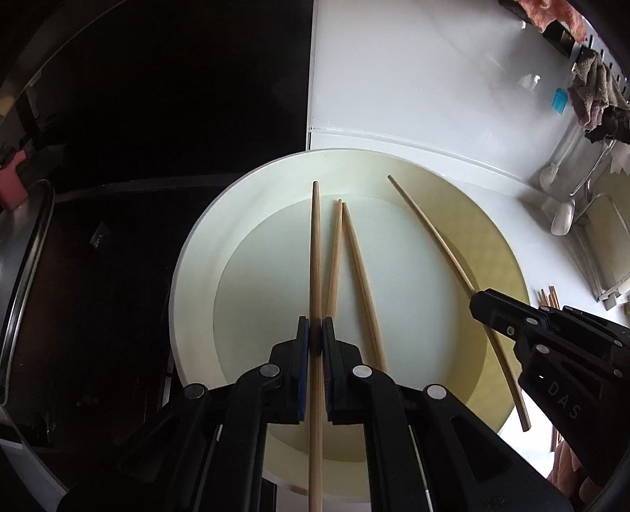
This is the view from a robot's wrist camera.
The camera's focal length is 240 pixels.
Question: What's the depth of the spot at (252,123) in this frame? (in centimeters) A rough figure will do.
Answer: 23 cm

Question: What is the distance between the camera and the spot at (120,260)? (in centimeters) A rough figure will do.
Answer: 22 cm

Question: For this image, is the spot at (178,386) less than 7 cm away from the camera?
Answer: no

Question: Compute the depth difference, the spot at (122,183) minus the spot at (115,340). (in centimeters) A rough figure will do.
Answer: 12 cm

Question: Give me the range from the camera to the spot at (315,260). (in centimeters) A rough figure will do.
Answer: 15 cm

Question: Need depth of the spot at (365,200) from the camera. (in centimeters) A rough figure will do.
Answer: 26 cm

